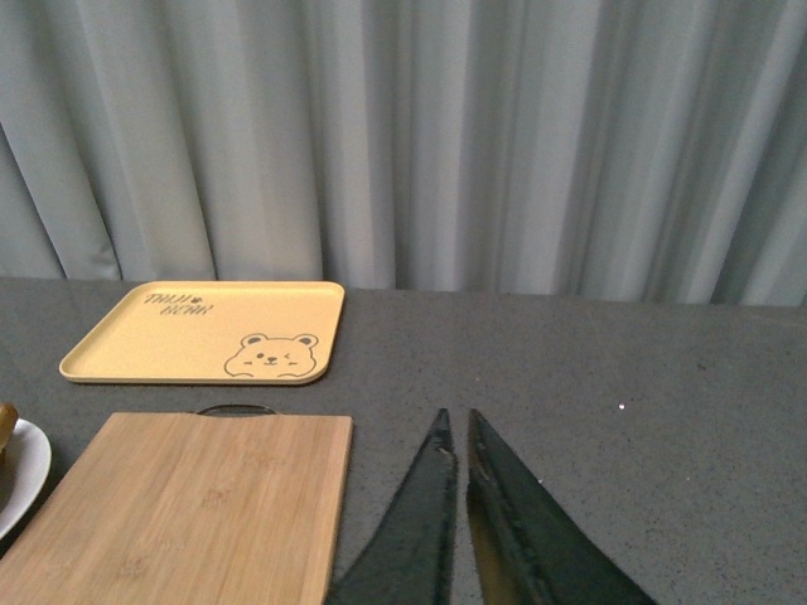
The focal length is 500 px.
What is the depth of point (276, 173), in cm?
66.5
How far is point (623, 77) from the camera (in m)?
0.62
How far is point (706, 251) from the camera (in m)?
0.70
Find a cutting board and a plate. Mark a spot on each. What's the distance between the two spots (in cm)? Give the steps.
Cutting board: at (194, 509), depth ≈ 39.4 cm
Plate: at (23, 472), depth ≈ 42.2 cm
Offset in the image plane ≈ 15.9 cm
Depth offset = 42.2 - 39.4 = 2.8 cm
Distance = √(offset in the image plane² + depth offset²) = √(15.9² + 2.8²) = 16.1 cm
